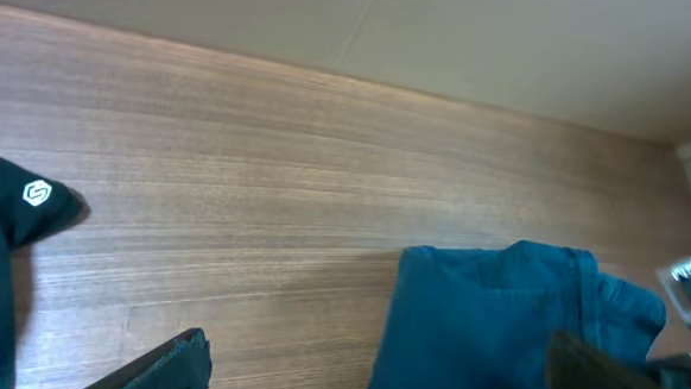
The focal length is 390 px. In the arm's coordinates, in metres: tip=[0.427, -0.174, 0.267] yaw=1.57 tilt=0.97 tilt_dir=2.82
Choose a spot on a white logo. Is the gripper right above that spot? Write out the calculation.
White logo: at (38, 190)
Going straight down, the gripper lands at: (244, 377)
Offset right in the image: about -0.176 m
Offset up in the image: about 0.129 m
Image right, in the arm's axes = (cos(yaw), sin(yaw)) = (cos(1.57), sin(1.57)) = (0.001, 1.000)
Image up, in the arm's axes = (-sin(yaw), cos(yaw)) = (-1.000, 0.001)
Move = offset right * image right + offset up * image up = -0.176 * (0.001, 1.000) + 0.129 * (-1.000, 0.001) = (-0.129, -0.176) m
New position = tip + move = (0.427, -0.174) + (-0.129, -0.176) = (0.298, -0.350) m
Length of the move = sqrt((-0.129)^2 + (-0.176)^2) = 0.218 m
Lined up (within 0.02 m)? 0.218 >= 0.02, so no
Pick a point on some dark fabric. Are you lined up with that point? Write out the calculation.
Dark fabric: at (32, 217)
Going straight down, the gripper lands at: (244, 377)
Offset right in the image: about -0.175 m
Offset up in the image: about 0.109 m
Image right, in the arm's axes = (cos(yaw), sin(yaw)) = (cos(1.57), sin(1.57)) = (0.001, 1.000)
Image up, in the arm's axes = (-sin(yaw), cos(yaw)) = (-1.000, 0.001)
Move = offset right * image right + offset up * image up = -0.175 * (0.001, 1.000) + 0.109 * (-1.000, 0.001) = (-0.109, -0.175) m
New position = tip + move = (0.427, -0.174) + (-0.109, -0.175) = (0.318, -0.349) m
Length of the move = sqrt((-0.109)^2 + (-0.175)^2) = 0.206 m
Lined up (within 0.02 m)? 0.206 >= 0.02, so no
